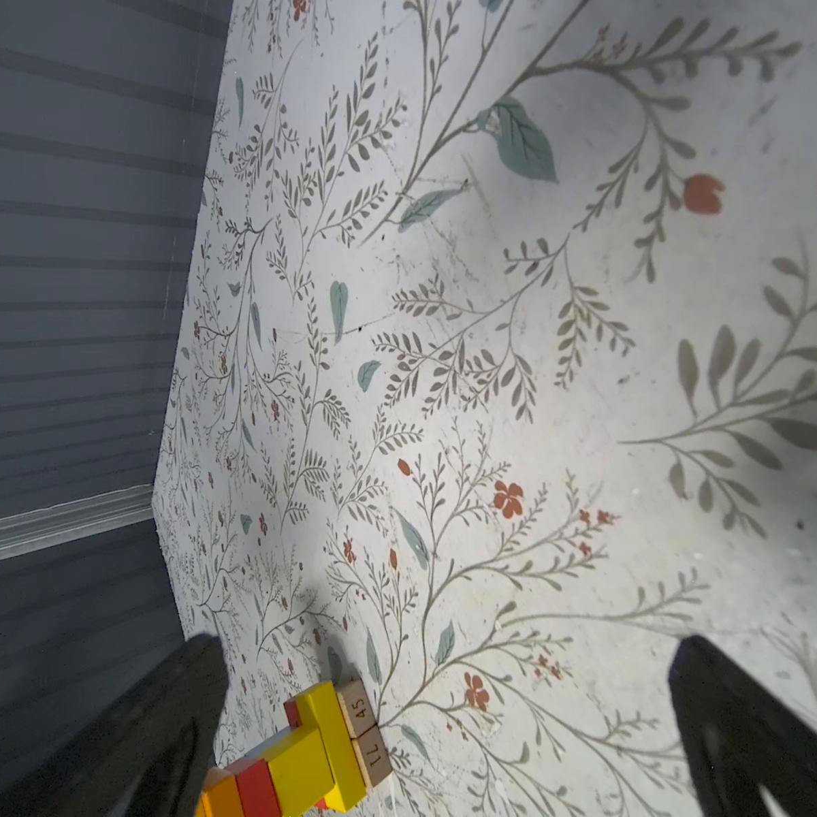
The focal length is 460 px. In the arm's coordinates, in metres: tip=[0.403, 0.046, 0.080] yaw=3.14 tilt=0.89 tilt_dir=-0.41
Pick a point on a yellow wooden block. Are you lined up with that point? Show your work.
Yellow wooden block: at (297, 758)
Going straight down, the gripper lands at: (614, 550)
Error right in the picture ~ -0.156 m
Error up in the picture ~ -0.156 m
Picture right, in the arm's axes = (cos(yaw), sin(yaw)) = (cos(3.14), sin(3.14)) = (-1.000, 0.002)
Picture up, in the arm's axes = (-sin(yaw), cos(yaw)) = (-0.002, -1.000)
Move = error right * picture right + error up * picture up = -0.156 * (-1.000, 0.002) + (-0.156) * (-0.002, -1.000) = (0.156, 0.156) m
Target = tip + move = (0.403, 0.046) + (0.156, 0.156) = (0.559, 0.202) m
Distance to move = sqrt(0.156**2 + 0.156**2) = 0.221 m
Lined up (within 0.02 m)? 0.221 >= 0.02, so no
